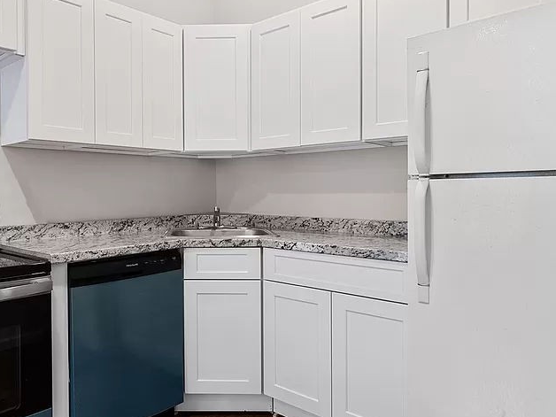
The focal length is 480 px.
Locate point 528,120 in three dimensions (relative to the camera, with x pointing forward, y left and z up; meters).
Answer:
(1.59, -0.74, 0.27)

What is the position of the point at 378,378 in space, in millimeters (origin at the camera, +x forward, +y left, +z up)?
(2162, -404, -713)

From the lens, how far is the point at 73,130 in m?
2.21

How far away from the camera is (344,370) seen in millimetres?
2267

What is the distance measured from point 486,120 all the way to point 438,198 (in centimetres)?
30

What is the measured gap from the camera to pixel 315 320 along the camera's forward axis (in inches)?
92.9

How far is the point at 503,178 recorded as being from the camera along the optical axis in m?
1.65

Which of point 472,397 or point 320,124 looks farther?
point 320,124

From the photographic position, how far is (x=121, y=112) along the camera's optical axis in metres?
2.46

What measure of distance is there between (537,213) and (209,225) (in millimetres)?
2166

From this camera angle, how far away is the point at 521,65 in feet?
5.24

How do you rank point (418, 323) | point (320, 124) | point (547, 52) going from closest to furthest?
point (547, 52), point (418, 323), point (320, 124)

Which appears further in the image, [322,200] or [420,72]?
[322,200]

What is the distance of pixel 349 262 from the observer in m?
2.23

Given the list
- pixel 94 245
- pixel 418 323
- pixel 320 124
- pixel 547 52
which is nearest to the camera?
pixel 547 52

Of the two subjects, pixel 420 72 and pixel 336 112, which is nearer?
pixel 420 72

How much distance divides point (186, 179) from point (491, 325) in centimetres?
216

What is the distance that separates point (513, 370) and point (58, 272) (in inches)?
64.7

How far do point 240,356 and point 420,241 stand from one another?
3.93 ft

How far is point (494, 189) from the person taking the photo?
1.66 metres

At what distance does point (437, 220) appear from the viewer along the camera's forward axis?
179 cm

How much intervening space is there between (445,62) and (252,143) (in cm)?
136

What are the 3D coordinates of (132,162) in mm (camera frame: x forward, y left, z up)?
(2910, 920, 290)
